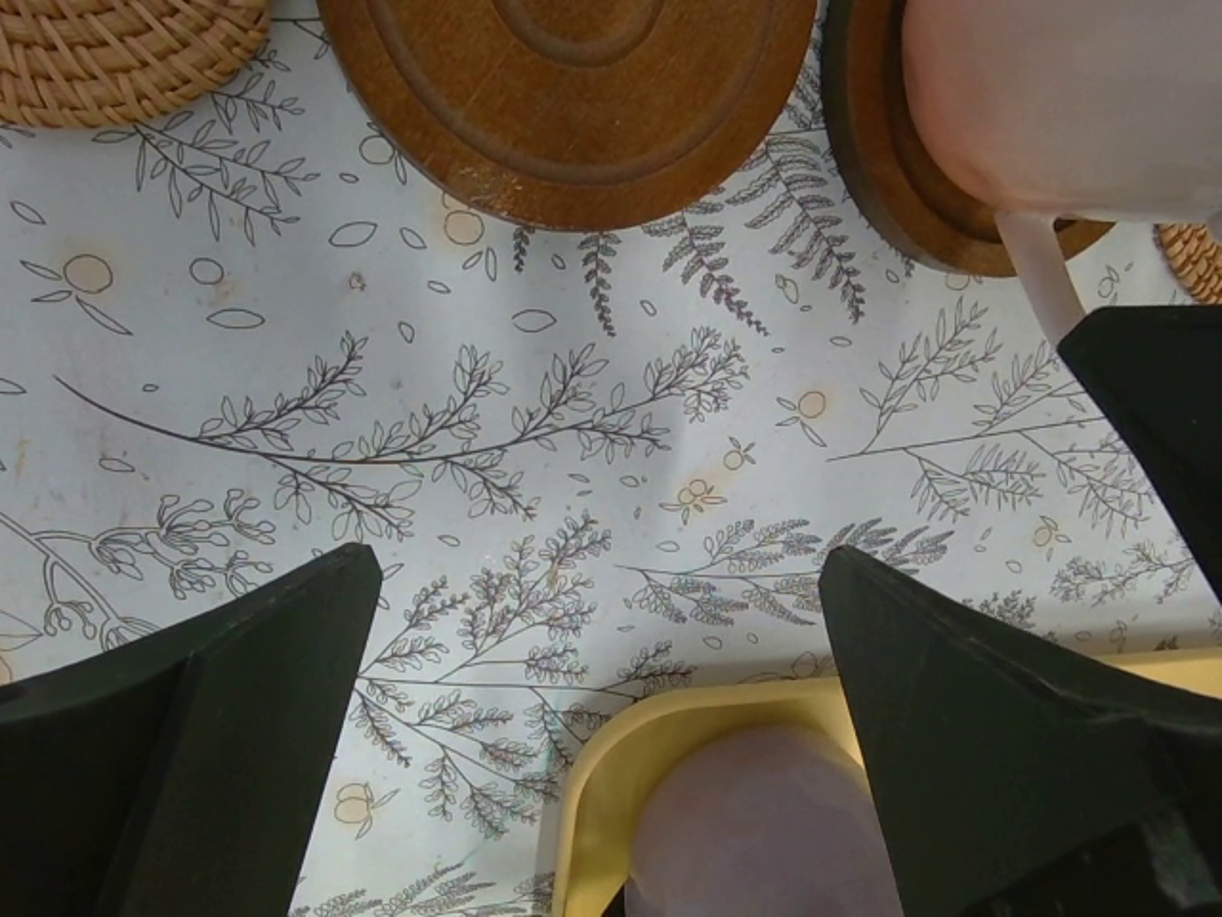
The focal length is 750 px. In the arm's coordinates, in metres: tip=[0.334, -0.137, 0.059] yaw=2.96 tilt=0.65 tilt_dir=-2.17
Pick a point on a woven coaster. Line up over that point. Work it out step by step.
Woven coaster: at (83, 62)
Going straight down, the gripper lands at: (543, 487)
Offset right in the picture: about -0.087 m
Offset up in the picture: about 0.093 m
Picture right, in the arm's axes = (cos(yaw), sin(yaw)) = (cos(2.96), sin(2.96)) = (-0.984, 0.181)
Picture up, in the arm's axes = (-sin(yaw), cos(yaw)) = (-0.181, -0.984)
Move = offset right * picture right + offset up * picture up = -0.087 * (-0.984, 0.181) + 0.093 * (-0.181, -0.984) = (0.069, -0.107) m
Goal = tip + move = (0.334, -0.137) + (0.069, -0.107) = (0.403, -0.244) m
Distance to move = sqrt(0.069^2 + (-0.107)^2) = 0.127 m
Lined up before the move (within 0.02 m)? 0.127 >= 0.02, so no
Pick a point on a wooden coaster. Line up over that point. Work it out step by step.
Wooden coaster: at (562, 115)
Going straight down, the gripper lands at: (543, 487)
Offset right in the picture: about 0.003 m
Offset up in the picture: about 0.088 m
Picture right, in the arm's axes = (cos(yaw), sin(yaw)) = (cos(2.96), sin(2.96)) = (-0.984, 0.181)
Picture up, in the arm's axes = (-sin(yaw), cos(yaw)) = (-0.181, -0.984)
Move = offset right * picture right + offset up * picture up = 0.003 * (-0.984, 0.181) + 0.088 * (-0.181, -0.984) = (-0.019, -0.086) m
Goal = tip + move = (0.334, -0.137) + (-0.019, -0.086) = (0.315, -0.223) m
Distance to move = sqrt((-0.019)^2 + (-0.086)^2) = 0.088 m
Lined up before the move (within 0.02 m)? 0.088 >= 0.02, so no
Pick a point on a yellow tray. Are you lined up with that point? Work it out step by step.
Yellow tray: at (655, 734)
Going straight down, the gripper lands at: (543, 487)
Offset right in the picture: about 0.031 m
Offset up in the picture: about -0.078 m
Picture right, in the arm's axes = (cos(yaw), sin(yaw)) = (cos(2.96), sin(2.96)) = (-0.984, 0.181)
Picture up, in the arm's axes = (-sin(yaw), cos(yaw)) = (-0.181, -0.984)
Move = offset right * picture right + offset up * picture up = 0.031 * (-0.984, 0.181) + (-0.078) * (-0.181, -0.984) = (-0.016, 0.082) m
Goal = tip + move = (0.334, -0.137) + (-0.016, 0.082) = (0.318, -0.055) m
Distance to move = sqrt((-0.016)^2 + 0.082^2) = 0.084 m
Lined up (within 0.02 m)? 0.084 >= 0.02, so no
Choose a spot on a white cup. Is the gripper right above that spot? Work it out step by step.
White cup: at (1058, 109)
Going straight down, the gripper lands at: (543, 487)
Offset right in the picture: about 0.089 m
Offset up in the picture: about 0.086 m
Picture right, in the arm's axes = (cos(yaw), sin(yaw)) = (cos(2.96), sin(2.96)) = (-0.984, 0.181)
Picture up, in the arm's axes = (-sin(yaw), cos(yaw)) = (-0.181, -0.984)
Move = offset right * picture right + offset up * picture up = 0.089 * (-0.984, 0.181) + 0.086 * (-0.181, -0.984) = (-0.103, -0.069) m
Goal = tip + move = (0.334, -0.137) + (-0.103, -0.069) = (0.231, -0.206) m
Distance to move = sqrt((-0.103)^2 + (-0.069)^2) = 0.124 m
Lined up (within 0.02 m)? 0.124 >= 0.02, so no
